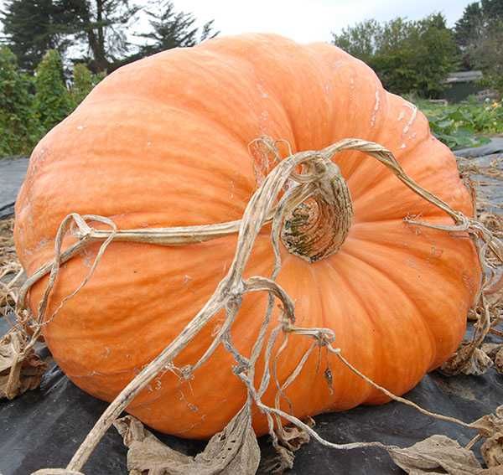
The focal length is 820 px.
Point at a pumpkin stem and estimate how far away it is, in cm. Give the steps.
Location: (319, 214)
Endpoints: (305, 260), (334, 163)
Size in the image = sqrt((334 - 305)**2 + (260 - 163)**2) = 101 px
Actual size ~ 18.1 cm
Depth = focal length * actual size / size in the image = 820 * 18.1 / 101 = 147.0 cm
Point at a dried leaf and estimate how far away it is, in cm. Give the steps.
Location: (467, 361)
Endpoints: (440, 367), (490, 358)
Size in the image = sqrt((490 - 440)**2 + (367 - 358)**2) = 51 px
Actual size ~ 9.7 cm
Depth = focal length * actual size / size in the image = 820 * 9.7 / 51 = 156.0 cm
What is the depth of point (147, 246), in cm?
143.0
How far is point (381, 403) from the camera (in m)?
1.540
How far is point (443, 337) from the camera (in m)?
1.518
